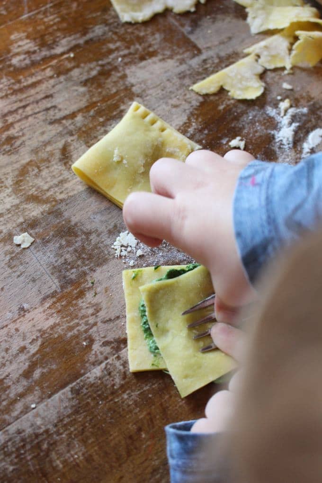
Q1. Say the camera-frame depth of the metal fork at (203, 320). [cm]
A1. I'd estimate 33.1 cm.

